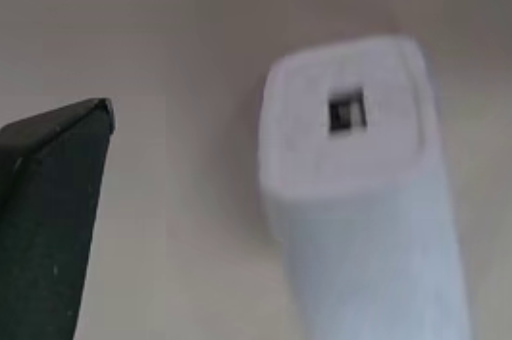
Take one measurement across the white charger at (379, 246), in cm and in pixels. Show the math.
Real size ≈ 2.3 cm
Endpoints: (285, 264), (457, 233)
Apparent size = √((457 - 285)² + (264 - 233)²) = 175 px
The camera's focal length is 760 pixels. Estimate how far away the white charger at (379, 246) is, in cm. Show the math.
Depth = focal length · real size / apparent size = 760 · 2.3 / 175 = 10.0 cm
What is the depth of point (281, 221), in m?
0.097
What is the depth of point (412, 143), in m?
0.094
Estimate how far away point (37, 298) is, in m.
0.075
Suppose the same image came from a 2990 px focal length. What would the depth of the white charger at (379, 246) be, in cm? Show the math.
Depth = focal length · real size / apparent size = 2990 · 2.3 / 175 = 39.3 cm
